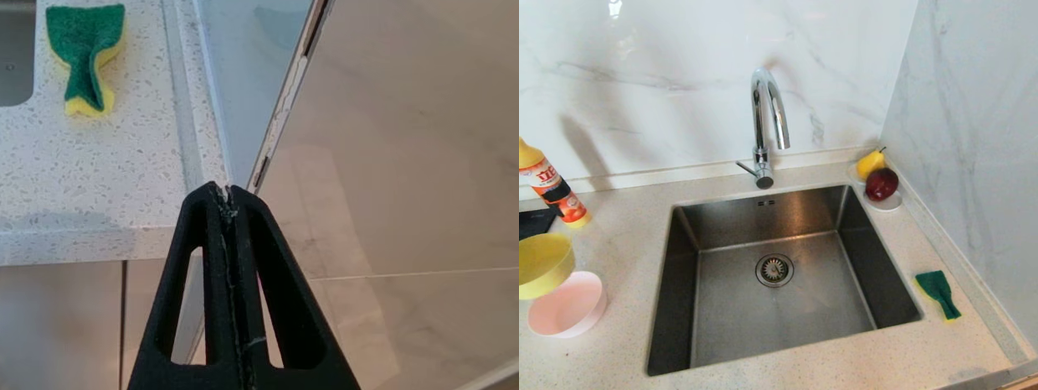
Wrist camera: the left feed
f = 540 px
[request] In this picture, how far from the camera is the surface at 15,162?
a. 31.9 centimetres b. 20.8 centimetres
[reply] a
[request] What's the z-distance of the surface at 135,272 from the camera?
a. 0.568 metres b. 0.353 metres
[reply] b
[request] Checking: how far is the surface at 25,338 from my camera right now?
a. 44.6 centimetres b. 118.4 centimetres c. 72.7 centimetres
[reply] a
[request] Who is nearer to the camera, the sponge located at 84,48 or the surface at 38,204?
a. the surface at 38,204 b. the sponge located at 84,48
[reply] a
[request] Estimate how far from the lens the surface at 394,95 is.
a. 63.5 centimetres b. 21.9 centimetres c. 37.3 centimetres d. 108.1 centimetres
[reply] b
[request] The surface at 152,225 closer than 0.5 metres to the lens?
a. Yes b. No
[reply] a
